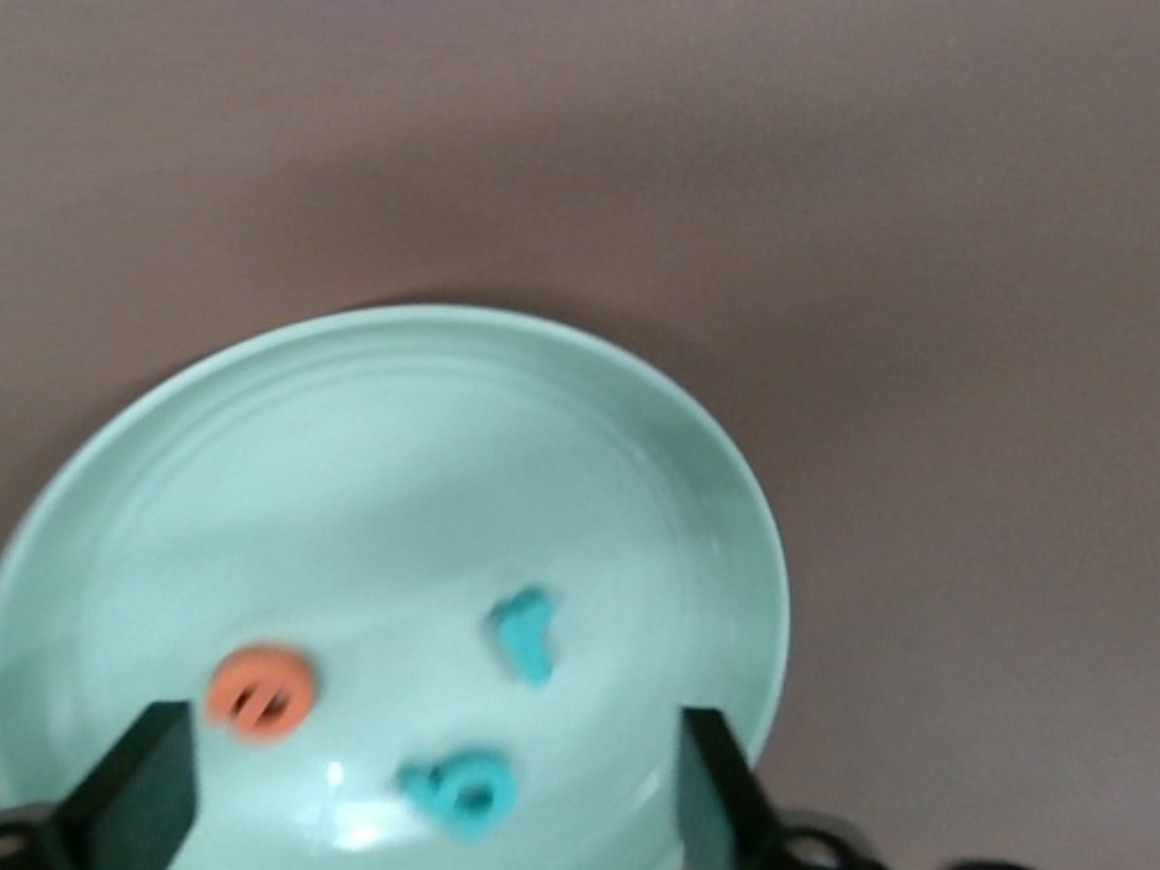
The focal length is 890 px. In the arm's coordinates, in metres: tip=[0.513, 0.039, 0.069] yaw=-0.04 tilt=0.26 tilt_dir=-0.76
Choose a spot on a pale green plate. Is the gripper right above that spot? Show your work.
Pale green plate: at (345, 485)
Spot straight below the gripper: (403, 566)
Gap right in the picture ≈ -0.014 m
Gap up in the picture ≈ 0.023 m
Picture right, in the arm's axes = (cos(yaw), sin(yaw)) = (cos(-0.04), sin(-0.04)) = (0.999, -0.040)
Picture up, in the arm's axes = (-sin(yaw), cos(yaw)) = (0.040, 0.999)
Move = gap right * picture right + gap up * picture up = -0.014 * (0.999, -0.040) + 0.023 * (0.040, 0.999) = (-0.013, 0.024) m
Goal = tip + move = (0.513, 0.039) + (-0.013, 0.024) = (0.500, 0.063) m
Length of the move = sqrt((-0.013)^2 + 0.024^2) = 0.027 m
Lined up (within 0.02 m)? 0.027 >= 0.02, so no
